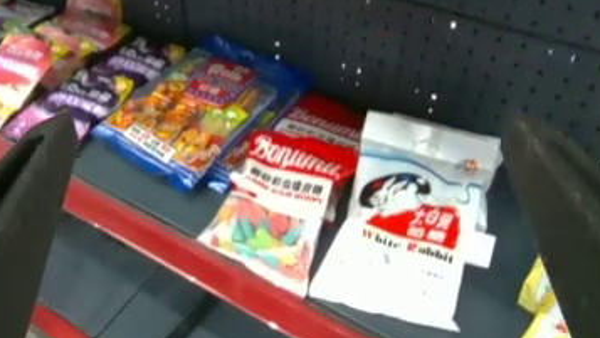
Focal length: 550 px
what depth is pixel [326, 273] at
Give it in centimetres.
That's 55.9 cm.
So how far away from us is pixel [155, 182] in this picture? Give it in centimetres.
Its depth is about 63.8 cm.
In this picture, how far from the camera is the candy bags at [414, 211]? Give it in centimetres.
It's 57.7 cm away.
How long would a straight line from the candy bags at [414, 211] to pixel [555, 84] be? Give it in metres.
Around 0.203 m, point to point.
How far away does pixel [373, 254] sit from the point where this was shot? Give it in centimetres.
Maybe 56.0 cm.
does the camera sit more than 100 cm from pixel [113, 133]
no
